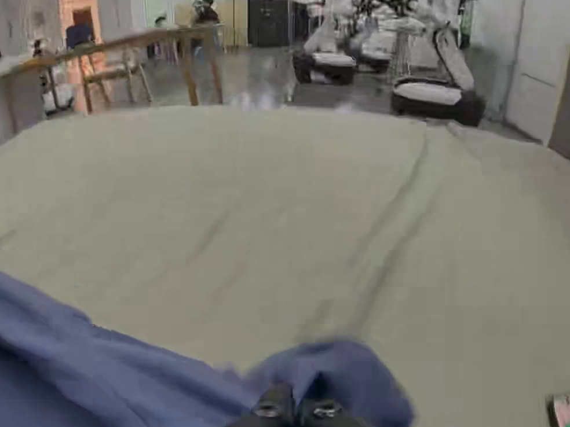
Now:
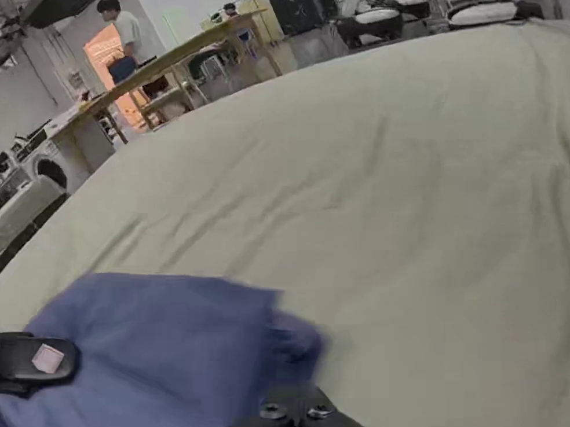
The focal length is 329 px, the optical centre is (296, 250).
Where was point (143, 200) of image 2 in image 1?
[39, 201]
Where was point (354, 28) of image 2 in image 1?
[309, 63]
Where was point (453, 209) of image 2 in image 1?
[236, 308]
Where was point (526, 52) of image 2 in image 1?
[411, 158]
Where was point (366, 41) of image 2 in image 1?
[315, 79]
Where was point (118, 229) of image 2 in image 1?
[11, 224]
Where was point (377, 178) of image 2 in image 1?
[202, 260]
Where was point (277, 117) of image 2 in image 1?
[171, 158]
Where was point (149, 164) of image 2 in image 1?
[58, 158]
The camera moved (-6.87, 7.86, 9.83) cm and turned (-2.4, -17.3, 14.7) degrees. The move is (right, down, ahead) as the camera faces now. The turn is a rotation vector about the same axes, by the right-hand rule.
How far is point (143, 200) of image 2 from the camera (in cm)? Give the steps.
Match in image 1: (39, 201)
Lens distortion: too large to triangulate
Estimated depth ≈ 54.2 cm
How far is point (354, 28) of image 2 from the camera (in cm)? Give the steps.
Match in image 1: (309, 63)
Lens distortion: too large to triangulate
Estimated depth ≈ 289.2 cm
